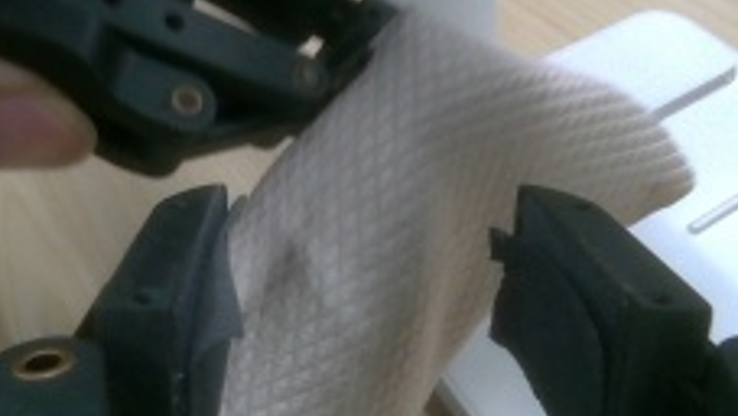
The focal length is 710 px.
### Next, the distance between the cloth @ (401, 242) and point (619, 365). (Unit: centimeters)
5.6 cm

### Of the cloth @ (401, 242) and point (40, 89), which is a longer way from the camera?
The cloth @ (401, 242)

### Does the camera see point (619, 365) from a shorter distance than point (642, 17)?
Yes

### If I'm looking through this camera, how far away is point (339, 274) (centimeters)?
12.0 cm

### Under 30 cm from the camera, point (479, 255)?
Yes

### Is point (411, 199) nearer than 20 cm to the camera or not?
Yes

